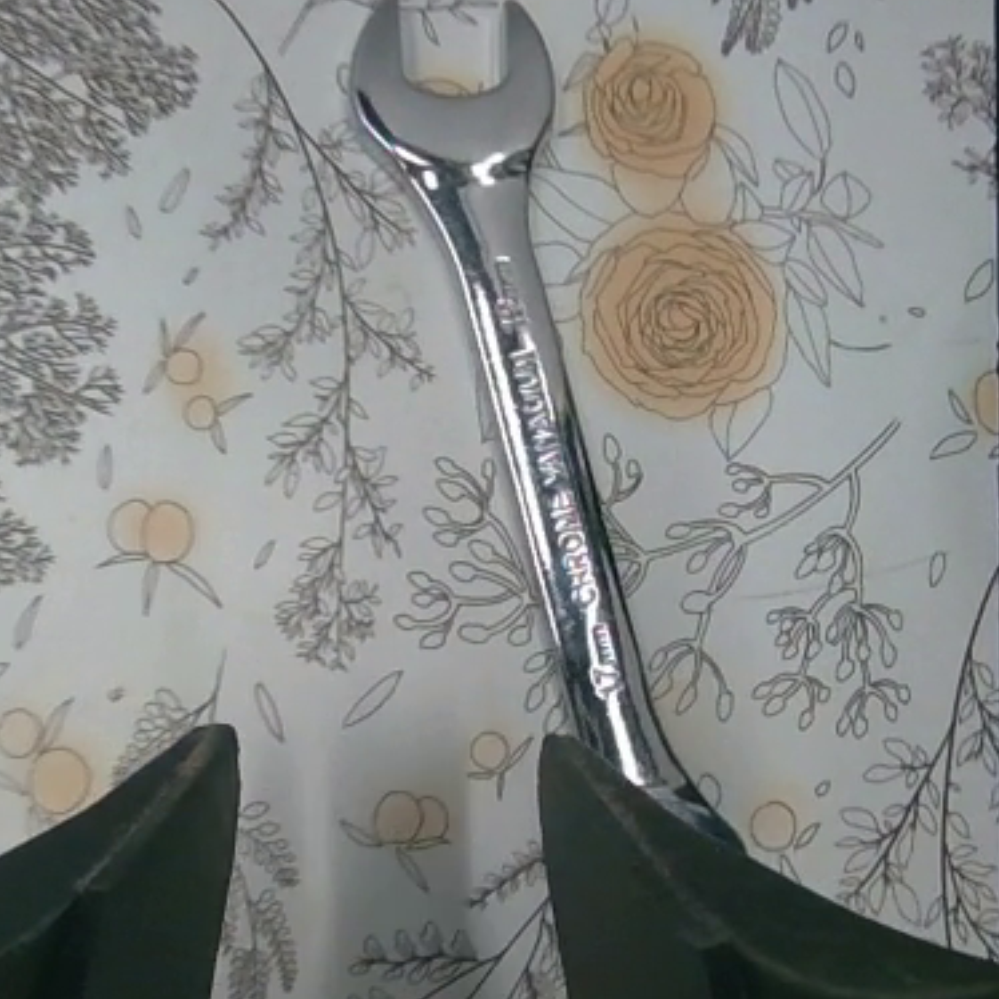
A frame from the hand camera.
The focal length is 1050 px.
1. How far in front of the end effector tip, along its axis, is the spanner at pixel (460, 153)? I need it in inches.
4.4 inches in the pointing direction.
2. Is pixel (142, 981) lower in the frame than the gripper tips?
Yes.
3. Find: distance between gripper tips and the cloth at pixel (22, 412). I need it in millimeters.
94 millimeters in a straight line.
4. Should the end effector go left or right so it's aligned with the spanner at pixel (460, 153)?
Right, that's it.
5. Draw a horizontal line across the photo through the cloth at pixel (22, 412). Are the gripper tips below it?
Yes.
